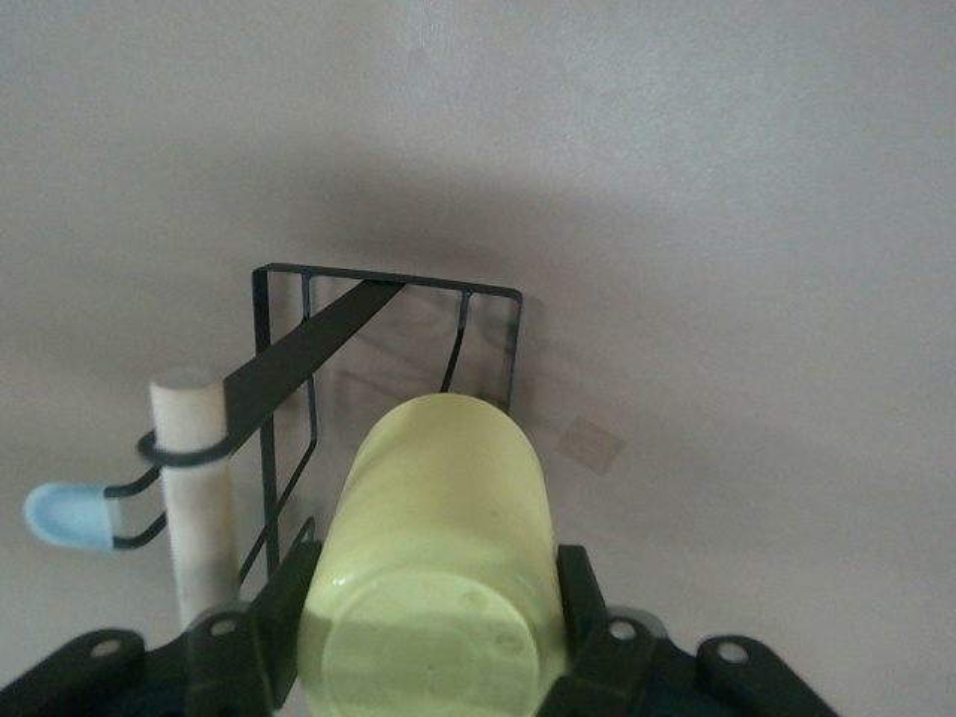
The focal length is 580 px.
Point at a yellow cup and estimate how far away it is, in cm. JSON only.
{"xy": [433, 611], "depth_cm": 12.1}
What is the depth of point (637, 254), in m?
0.27
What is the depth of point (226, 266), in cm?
28.9
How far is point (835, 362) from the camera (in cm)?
27.1
